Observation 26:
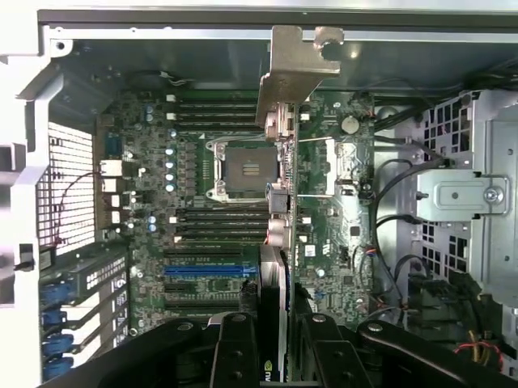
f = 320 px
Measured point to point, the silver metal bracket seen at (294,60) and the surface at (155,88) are twenty-nine centimetres apart.
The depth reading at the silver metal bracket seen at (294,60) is eleven centimetres.
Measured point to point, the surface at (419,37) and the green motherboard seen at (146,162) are twenty-nine centimetres apart.
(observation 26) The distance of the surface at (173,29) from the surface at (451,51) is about twenty-one centimetres.
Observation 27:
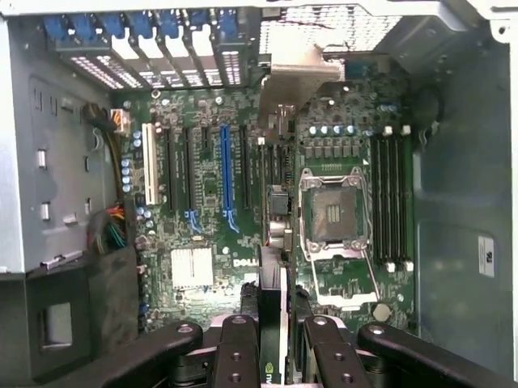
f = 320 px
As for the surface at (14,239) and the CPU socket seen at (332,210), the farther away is the CPU socket seen at (332,210).
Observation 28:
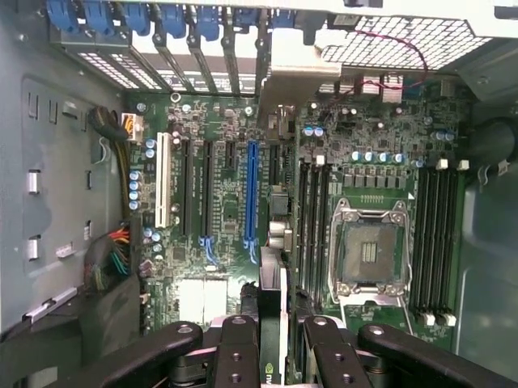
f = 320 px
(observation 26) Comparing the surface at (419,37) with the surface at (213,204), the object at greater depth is the surface at (213,204).
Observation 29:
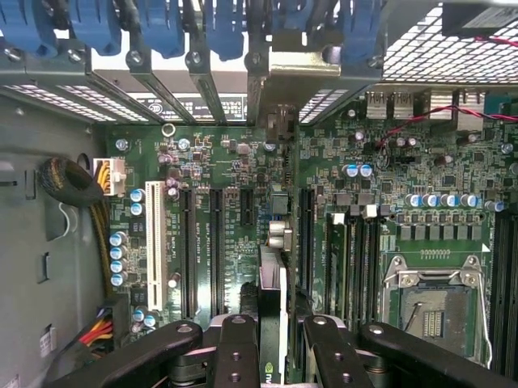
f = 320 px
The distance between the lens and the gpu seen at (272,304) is thirteen centimetres.
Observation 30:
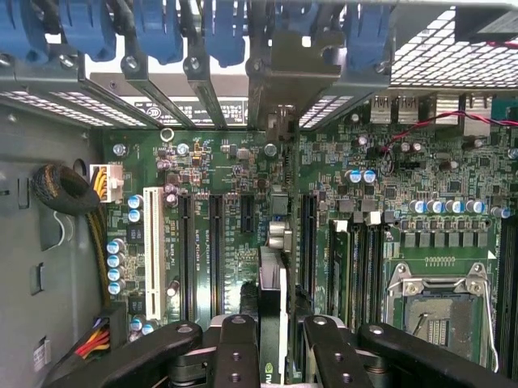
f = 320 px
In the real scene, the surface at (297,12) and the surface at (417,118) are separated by fourteen centimetres, point to point.
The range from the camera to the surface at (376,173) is twenty-two centimetres.
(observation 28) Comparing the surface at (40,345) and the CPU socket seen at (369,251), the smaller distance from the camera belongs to the surface at (40,345).
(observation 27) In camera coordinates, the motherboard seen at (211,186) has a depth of thirty-five centimetres.
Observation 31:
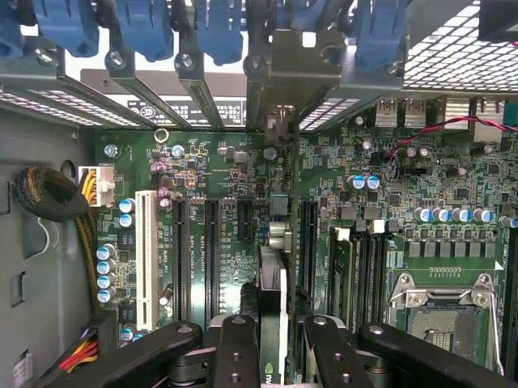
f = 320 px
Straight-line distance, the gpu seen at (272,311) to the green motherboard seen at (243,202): eight centimetres.
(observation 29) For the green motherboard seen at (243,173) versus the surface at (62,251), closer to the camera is the surface at (62,251).
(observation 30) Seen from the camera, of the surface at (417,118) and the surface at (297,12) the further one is the surface at (417,118).
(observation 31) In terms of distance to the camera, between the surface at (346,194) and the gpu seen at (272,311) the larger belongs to the surface at (346,194).
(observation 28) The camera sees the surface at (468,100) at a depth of thirty centimetres.
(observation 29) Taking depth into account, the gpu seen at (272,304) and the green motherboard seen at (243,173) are eleven centimetres apart.
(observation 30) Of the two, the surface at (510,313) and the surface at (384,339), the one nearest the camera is the surface at (384,339).
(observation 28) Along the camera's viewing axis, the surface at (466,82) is twenty-five centimetres out.
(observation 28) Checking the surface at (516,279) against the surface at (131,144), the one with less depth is the surface at (516,279).
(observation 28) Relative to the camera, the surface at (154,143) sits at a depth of twenty-nine centimetres.
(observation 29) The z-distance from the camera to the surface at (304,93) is thirteen centimetres.
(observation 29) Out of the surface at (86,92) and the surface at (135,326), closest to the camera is the surface at (86,92).
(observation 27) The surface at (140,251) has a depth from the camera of thirty-five centimetres.
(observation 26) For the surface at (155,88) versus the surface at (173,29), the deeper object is the surface at (155,88).
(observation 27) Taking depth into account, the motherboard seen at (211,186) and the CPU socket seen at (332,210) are fourteen centimetres apart.
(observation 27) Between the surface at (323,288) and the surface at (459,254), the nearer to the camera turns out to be the surface at (459,254).
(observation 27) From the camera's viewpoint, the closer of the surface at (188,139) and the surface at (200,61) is the surface at (200,61).
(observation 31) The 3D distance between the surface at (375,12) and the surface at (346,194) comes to fourteen centimetres.
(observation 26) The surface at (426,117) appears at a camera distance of thirty-seven centimetres.
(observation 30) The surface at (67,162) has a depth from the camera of eighteen centimetres.
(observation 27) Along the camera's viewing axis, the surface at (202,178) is thirty-five centimetres out.
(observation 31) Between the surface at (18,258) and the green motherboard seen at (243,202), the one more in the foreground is the surface at (18,258).
